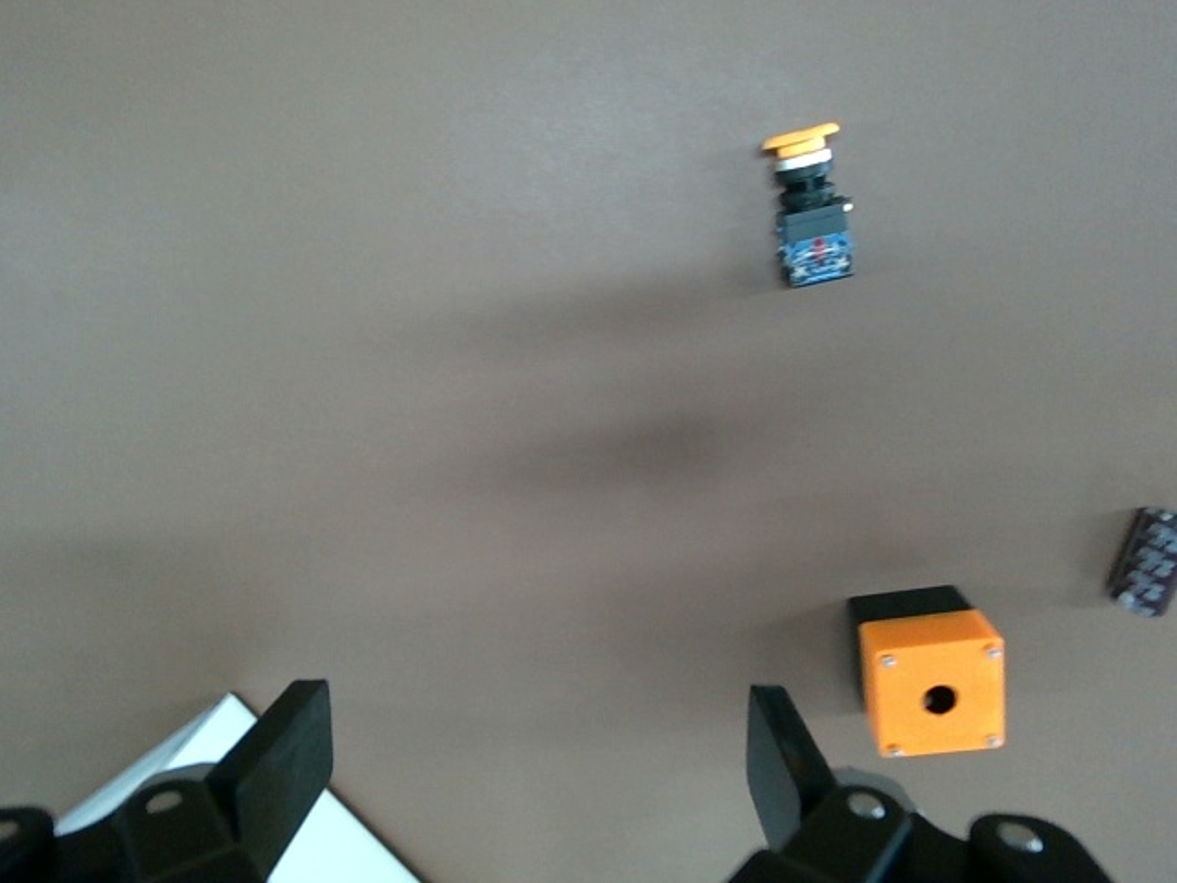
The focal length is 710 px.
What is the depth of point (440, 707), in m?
0.53
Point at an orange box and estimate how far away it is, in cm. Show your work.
Location: (933, 685)
Endpoints: (922, 588), (943, 751)
Apparent size = √((943 − 922)² + (751 − 588)²) = 164 px
Actual size ≈ 9.8 cm
Distance from the camera = focal length × actual size ÷ apparent size = 710 × 9.8 ÷ 164 = 42.4 cm
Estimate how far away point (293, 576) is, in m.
0.50
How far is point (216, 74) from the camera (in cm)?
40.1
